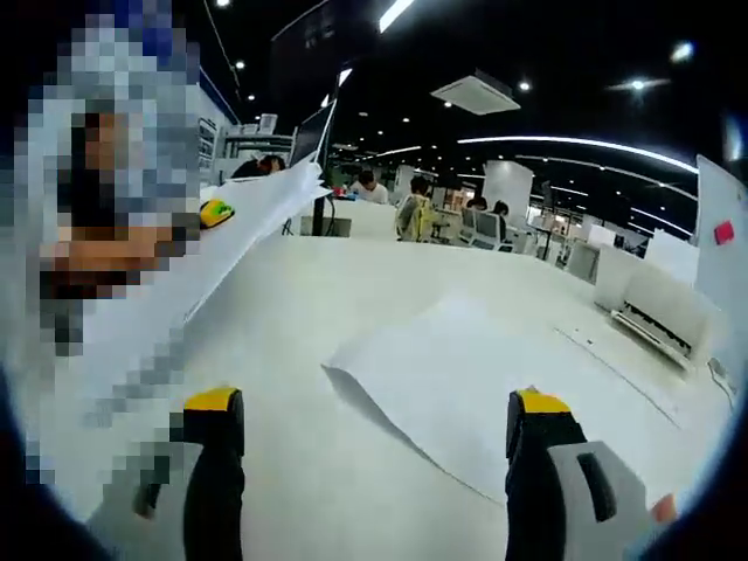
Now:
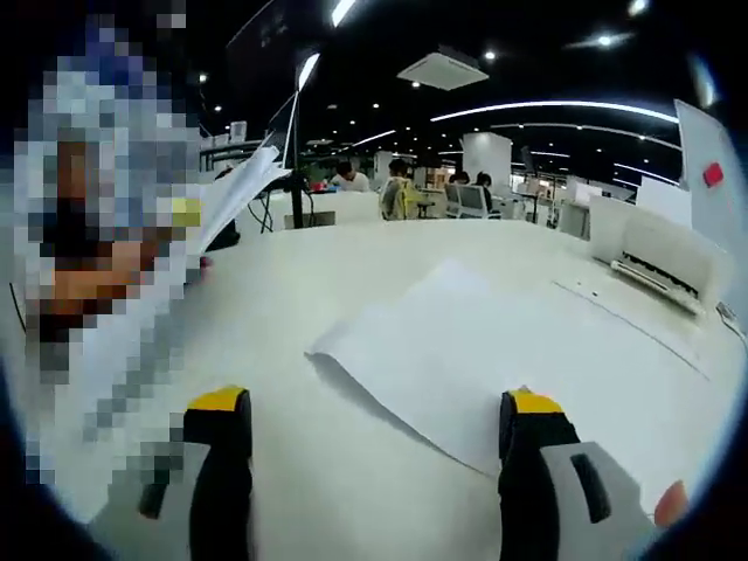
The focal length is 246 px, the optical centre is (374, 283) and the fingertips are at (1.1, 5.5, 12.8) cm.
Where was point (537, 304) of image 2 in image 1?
[535, 345]
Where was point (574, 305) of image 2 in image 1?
[569, 351]
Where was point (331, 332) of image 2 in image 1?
[346, 347]
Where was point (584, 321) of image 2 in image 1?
[577, 368]
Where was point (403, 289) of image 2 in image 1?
[414, 313]
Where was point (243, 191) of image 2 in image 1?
[285, 204]
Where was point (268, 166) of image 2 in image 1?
[311, 183]
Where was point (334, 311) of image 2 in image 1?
[348, 326]
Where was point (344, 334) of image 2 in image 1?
[358, 351]
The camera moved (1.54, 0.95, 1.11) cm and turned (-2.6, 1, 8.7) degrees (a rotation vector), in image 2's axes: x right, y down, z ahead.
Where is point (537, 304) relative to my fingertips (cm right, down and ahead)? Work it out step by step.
In image 1: (535, 345)
Lens distortion: too large to triangulate
Depth ≈ 21.2 cm
Right of the camera ≈ 16.6 cm
Down from the camera ≈ 2.2 cm
From the fingertips = (right, down, depth) - fingertips = (16.6, 2.2, 21.2) - (1.1, 5.5, 12.8) = (15.5, -3.3, 8.4) cm
Between the fingers? no
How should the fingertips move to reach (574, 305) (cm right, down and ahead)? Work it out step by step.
In image 1: (569, 351)
Lens distortion: too large to triangulate
Depth ≈ 20.7 cm
Right of the camera ≈ 22.3 cm
Down from the camera ≈ 2.5 cm
From the fingertips = (right, down, depth) - fingertips = (22.3, 2.5, 20.7) - (1.1, 5.5, 12.8) = (21.2, -3.0, 7.9) cm
Between the fingers? no
